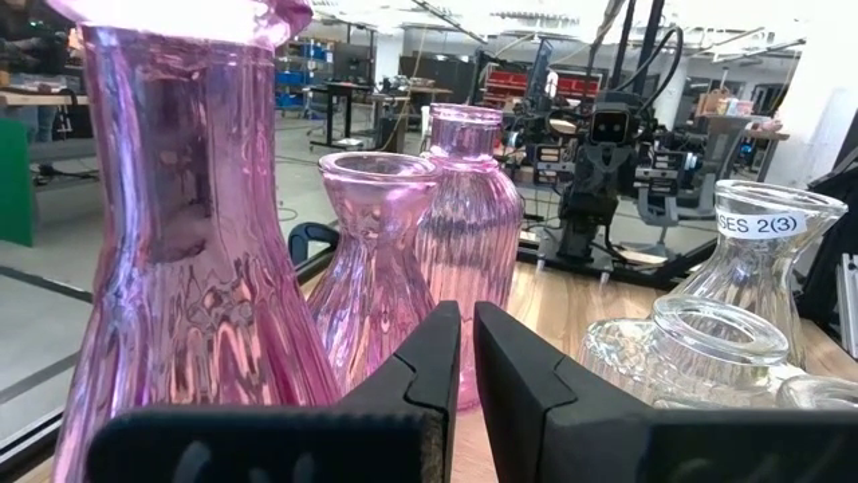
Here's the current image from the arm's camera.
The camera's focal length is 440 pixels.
Which way must you shift to be aligned with the pink vases at (376,255): left or right?
left
what depth is the pink vases at (376,255) at
A rough figure will do.
136 mm
